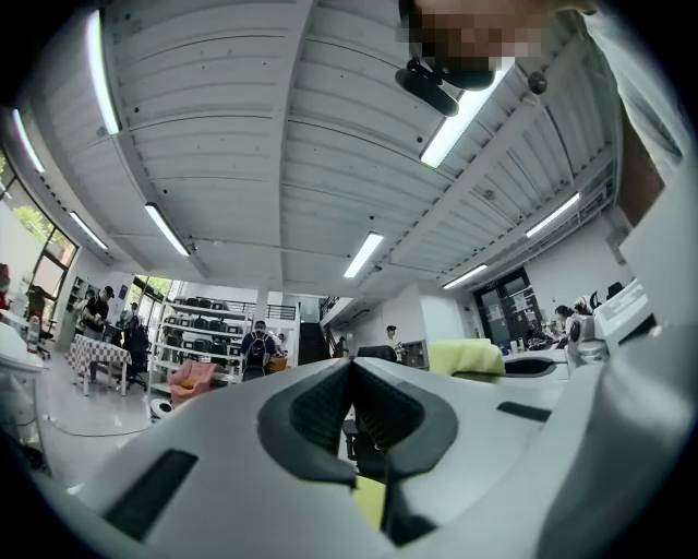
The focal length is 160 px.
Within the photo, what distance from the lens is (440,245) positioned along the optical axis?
2.824 metres

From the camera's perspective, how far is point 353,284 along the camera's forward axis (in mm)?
4272

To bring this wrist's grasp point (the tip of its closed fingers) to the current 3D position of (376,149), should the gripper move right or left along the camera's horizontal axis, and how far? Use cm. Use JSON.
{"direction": "right", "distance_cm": 26.8}

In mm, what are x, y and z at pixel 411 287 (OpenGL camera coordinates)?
(1637, -235, -4139)

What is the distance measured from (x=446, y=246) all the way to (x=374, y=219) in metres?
1.618

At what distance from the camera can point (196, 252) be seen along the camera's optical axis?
255.4cm

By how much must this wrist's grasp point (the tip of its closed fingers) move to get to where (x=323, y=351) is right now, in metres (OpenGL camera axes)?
(-1.048, -2.911, -6.289)

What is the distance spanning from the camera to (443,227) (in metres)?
2.420

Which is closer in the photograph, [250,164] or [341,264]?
[250,164]

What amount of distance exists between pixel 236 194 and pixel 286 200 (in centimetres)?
65.4

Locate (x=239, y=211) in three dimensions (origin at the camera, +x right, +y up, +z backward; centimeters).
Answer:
(-149.4, 92.3, -192.6)

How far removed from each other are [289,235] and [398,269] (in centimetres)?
233.7

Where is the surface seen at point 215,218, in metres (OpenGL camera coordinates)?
(-1.959, 0.880, -1.961)

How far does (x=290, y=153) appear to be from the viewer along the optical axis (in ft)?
4.469

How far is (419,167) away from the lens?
1.534 metres

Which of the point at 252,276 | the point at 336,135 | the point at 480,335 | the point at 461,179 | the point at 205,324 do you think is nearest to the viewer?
the point at 336,135

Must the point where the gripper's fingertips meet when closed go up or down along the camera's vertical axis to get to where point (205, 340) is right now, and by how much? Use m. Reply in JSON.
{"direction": "down", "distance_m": 1.098}

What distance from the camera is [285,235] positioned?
245.7 centimetres

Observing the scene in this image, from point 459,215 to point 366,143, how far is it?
1764 mm

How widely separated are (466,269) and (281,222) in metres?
3.983

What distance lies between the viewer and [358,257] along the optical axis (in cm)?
241.6

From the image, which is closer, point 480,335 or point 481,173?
point 481,173

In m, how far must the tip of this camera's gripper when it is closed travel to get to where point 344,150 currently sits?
1.833

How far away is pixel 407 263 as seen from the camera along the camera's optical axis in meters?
3.375

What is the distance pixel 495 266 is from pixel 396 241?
3131mm

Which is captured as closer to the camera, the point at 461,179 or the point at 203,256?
the point at 461,179

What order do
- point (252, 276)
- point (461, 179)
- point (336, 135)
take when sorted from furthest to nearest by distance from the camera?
point (252, 276)
point (461, 179)
point (336, 135)
